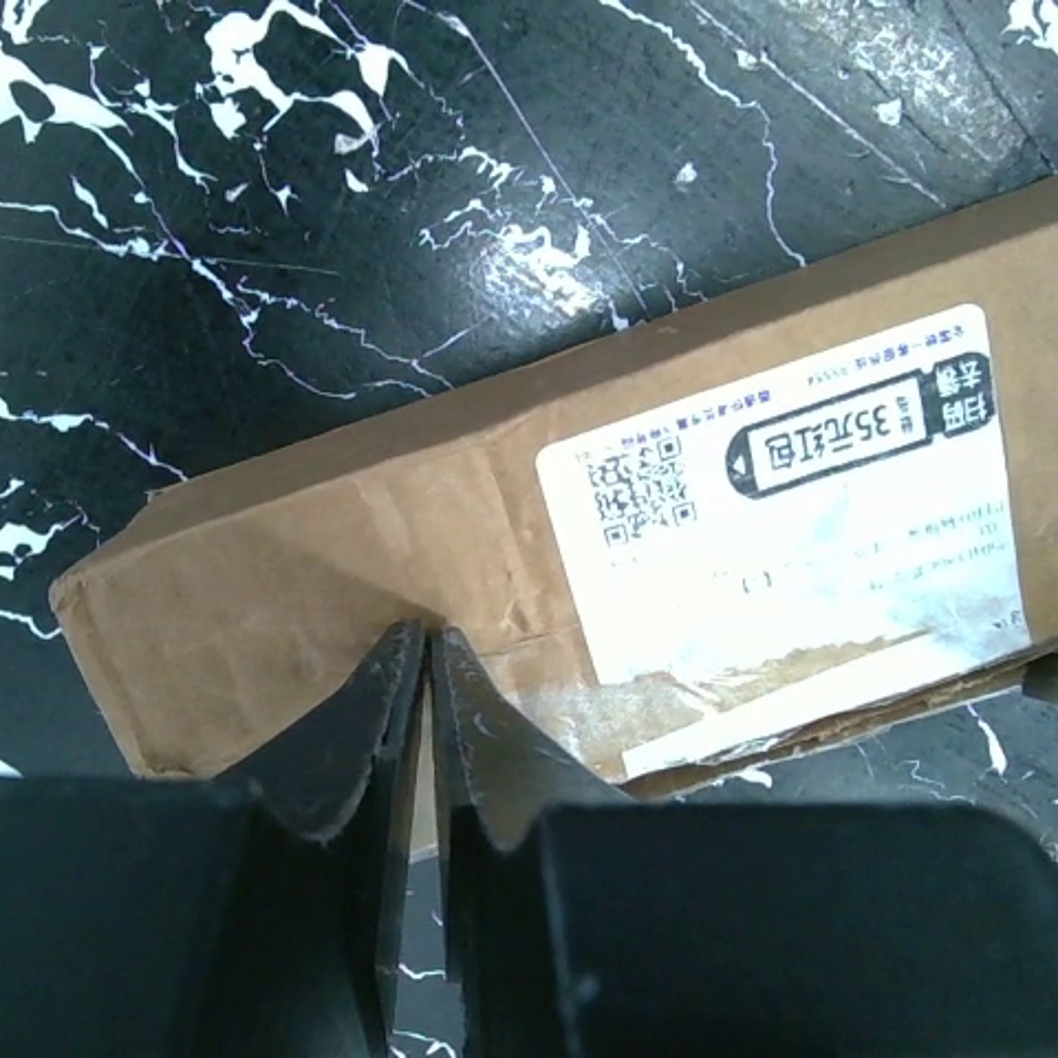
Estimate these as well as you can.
[INFO] the white label located at (814, 505) grasp width: 2.9 inches
[INFO] camera depth of the white label located at (814, 505): 5.5 inches
